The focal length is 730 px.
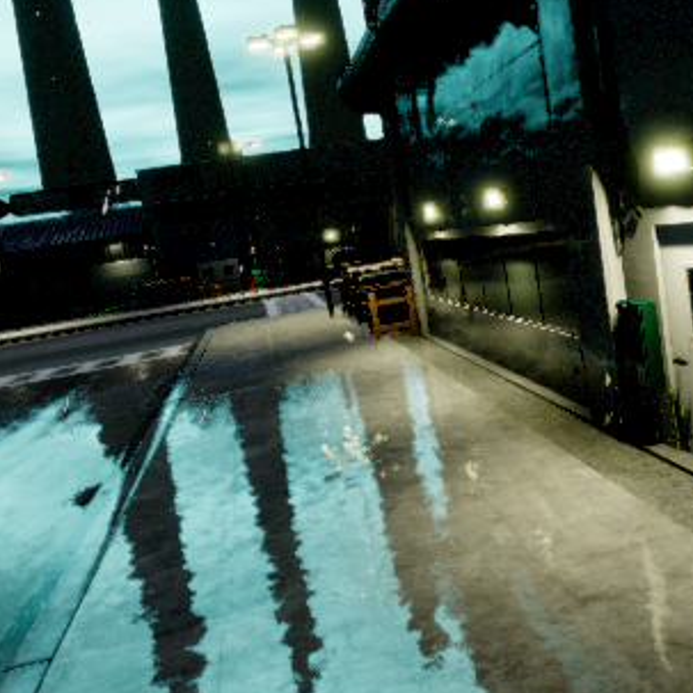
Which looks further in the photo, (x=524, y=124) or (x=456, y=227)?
(x=456, y=227)

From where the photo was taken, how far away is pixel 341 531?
7231mm

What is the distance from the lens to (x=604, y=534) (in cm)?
602

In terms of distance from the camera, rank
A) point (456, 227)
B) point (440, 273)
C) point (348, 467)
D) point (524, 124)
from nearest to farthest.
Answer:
point (348, 467), point (524, 124), point (456, 227), point (440, 273)

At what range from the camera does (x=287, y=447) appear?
34.8 feet

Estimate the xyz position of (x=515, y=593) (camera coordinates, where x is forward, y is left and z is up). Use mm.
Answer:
(5415, -1290, -1823)

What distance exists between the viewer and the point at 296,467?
957cm

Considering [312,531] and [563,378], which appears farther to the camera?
[563,378]

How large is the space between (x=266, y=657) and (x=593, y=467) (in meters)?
4.27

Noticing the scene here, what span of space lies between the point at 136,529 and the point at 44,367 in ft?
73.2

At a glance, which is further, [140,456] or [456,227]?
[456,227]

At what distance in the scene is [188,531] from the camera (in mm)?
8072

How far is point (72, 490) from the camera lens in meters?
11.5

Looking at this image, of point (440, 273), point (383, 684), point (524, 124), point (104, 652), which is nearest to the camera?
point (383, 684)

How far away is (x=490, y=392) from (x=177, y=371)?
1154 cm

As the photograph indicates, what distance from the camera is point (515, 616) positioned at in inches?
201

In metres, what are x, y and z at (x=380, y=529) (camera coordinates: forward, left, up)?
(7.09, -0.38, -1.73)

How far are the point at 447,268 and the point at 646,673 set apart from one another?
42.9 ft

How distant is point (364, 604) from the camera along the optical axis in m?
5.74

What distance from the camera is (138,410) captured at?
55.4 feet

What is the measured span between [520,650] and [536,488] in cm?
276

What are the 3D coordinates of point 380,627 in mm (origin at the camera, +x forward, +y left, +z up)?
(5366, -286, -2005)

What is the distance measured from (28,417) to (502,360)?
11.6m
